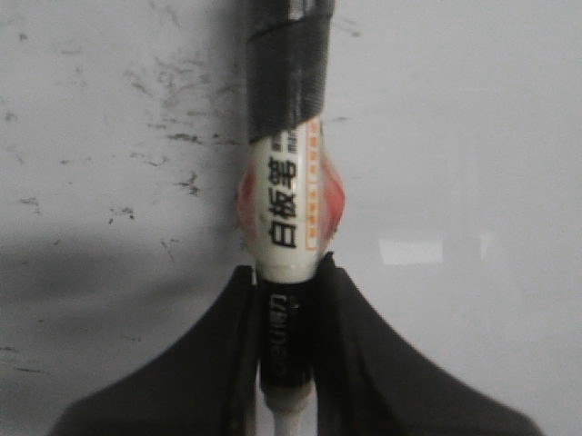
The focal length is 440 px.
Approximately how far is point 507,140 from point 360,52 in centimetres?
6.0

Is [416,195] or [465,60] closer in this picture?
[465,60]

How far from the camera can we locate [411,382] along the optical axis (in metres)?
0.068

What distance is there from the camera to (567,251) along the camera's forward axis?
173 millimetres

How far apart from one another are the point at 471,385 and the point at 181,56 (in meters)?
0.180

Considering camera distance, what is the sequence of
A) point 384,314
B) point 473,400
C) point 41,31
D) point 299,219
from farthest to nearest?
point 384,314 > point 41,31 > point 299,219 > point 473,400

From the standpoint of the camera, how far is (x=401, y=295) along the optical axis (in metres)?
0.176

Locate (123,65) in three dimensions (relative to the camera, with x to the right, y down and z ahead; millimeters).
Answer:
(-52, -40, 137)

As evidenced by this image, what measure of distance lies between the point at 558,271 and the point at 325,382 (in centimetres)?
12.6

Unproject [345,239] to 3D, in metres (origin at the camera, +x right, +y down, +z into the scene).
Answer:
(0.020, 0.015, 0.165)

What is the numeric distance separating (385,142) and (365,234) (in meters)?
0.036

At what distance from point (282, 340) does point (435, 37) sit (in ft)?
0.328

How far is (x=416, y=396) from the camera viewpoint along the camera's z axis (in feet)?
0.208

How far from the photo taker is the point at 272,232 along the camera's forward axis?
0.108 meters

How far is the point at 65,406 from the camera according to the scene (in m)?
0.186

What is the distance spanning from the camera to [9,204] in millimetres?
150

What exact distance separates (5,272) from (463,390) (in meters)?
0.157

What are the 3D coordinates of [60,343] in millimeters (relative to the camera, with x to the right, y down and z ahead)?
(-89, 56, 172)

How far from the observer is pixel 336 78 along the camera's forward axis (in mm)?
142

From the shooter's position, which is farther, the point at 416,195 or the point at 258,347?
the point at 416,195

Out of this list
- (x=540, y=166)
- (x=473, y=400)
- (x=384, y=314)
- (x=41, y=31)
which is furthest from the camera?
(x=384, y=314)

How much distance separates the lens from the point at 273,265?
0.110 metres

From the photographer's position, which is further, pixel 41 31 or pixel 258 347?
pixel 41 31
